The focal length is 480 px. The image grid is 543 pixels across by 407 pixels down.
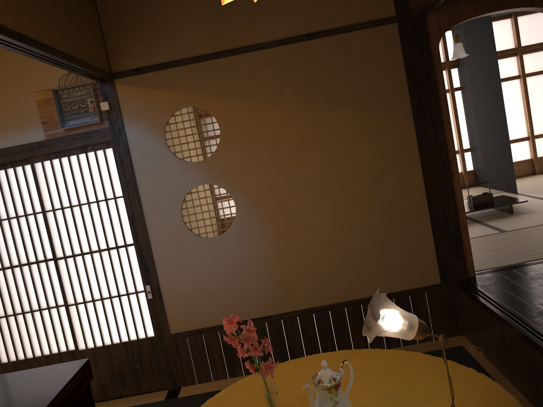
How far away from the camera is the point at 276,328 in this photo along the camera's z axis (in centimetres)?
377

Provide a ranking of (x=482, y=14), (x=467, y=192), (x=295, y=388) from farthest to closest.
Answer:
1. (x=467, y=192)
2. (x=482, y=14)
3. (x=295, y=388)

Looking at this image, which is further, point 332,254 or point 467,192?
point 467,192

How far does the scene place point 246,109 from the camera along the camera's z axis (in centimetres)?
358

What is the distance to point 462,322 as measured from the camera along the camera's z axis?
374cm

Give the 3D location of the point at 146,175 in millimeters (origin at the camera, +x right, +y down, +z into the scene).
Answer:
(-949, -210, 3643)

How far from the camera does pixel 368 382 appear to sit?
2.02 metres

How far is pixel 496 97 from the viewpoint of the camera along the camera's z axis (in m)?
6.56

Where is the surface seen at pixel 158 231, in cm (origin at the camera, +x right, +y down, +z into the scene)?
(-87, 21, 369)

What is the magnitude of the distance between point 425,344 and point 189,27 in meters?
3.00

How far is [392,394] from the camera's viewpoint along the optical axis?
74.4 inches

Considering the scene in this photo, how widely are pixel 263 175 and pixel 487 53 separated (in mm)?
4590

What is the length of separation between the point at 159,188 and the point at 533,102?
1121cm

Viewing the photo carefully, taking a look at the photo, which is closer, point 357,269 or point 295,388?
point 295,388

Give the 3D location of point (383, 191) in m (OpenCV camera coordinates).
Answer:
(0.85, -0.09, 3.64)

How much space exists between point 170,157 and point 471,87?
547 cm

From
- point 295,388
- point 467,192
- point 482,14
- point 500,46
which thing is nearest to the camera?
point 295,388

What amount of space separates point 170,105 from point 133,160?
1.67 ft

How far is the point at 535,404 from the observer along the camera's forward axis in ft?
8.97

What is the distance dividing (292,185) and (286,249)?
50 cm

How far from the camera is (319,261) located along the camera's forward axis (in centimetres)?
371

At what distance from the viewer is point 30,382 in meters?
2.00

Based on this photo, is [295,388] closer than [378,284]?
Yes
